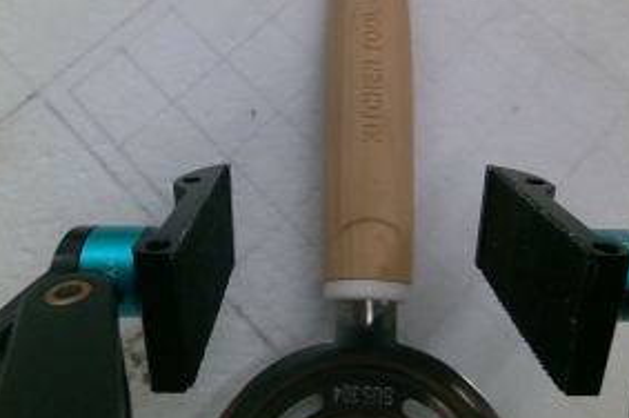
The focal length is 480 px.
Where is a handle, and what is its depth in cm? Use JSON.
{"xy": [367, 123], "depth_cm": 11.9}
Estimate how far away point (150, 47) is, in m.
0.145
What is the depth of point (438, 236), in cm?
13.1
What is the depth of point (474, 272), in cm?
12.8
